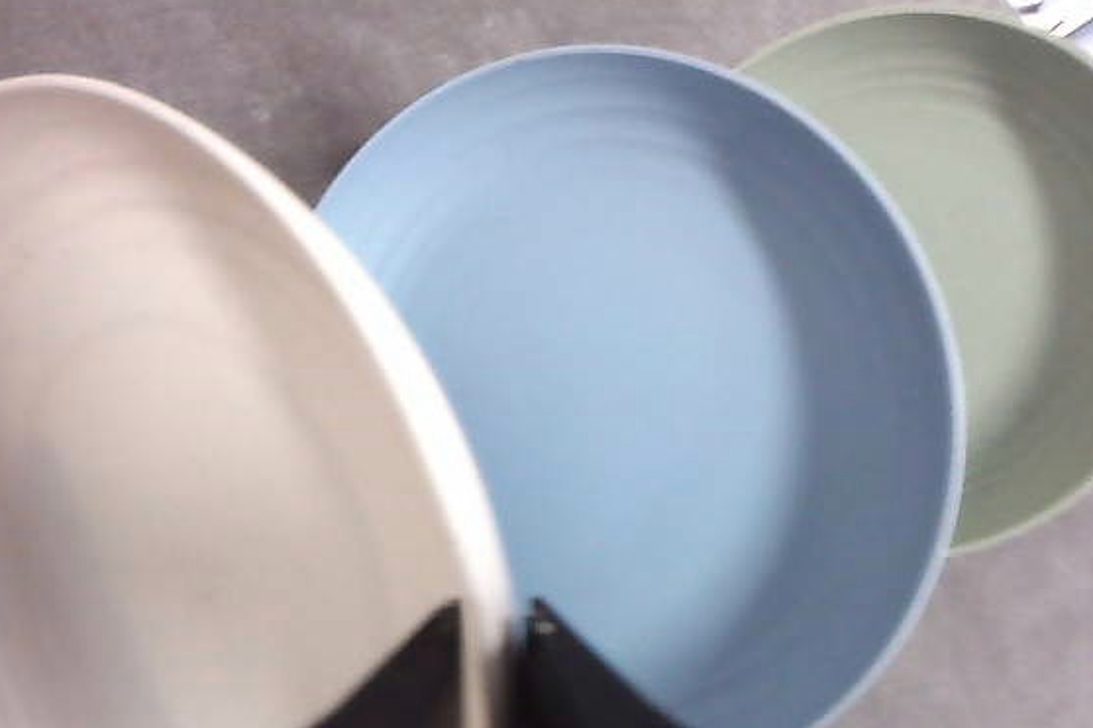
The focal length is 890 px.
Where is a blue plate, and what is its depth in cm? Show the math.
Pixel: (677, 318)
Edge pixels: (526, 56), (860, 687)
Size in pixels = √((860 - 526)² + (687 - 56)²) = 714 px
Physical size ≈ 17.6 cm
Depth = focal length × physical size / size in pixels = 890 × 17.6 / 714 = 21.9 cm
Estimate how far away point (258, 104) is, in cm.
37.3
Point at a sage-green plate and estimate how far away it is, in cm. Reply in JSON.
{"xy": [974, 112], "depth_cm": 31.4}
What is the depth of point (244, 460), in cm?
16.8
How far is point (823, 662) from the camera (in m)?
0.218
